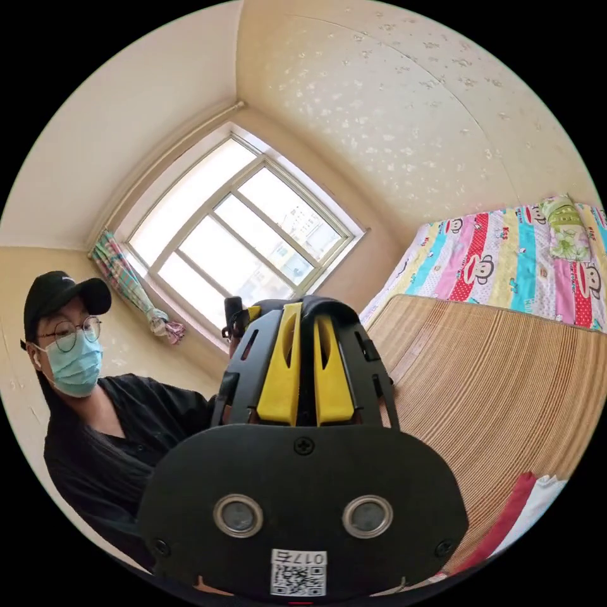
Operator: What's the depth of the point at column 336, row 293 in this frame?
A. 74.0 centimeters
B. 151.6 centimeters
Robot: B.
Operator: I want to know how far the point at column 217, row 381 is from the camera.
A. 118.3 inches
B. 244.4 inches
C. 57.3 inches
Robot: C.
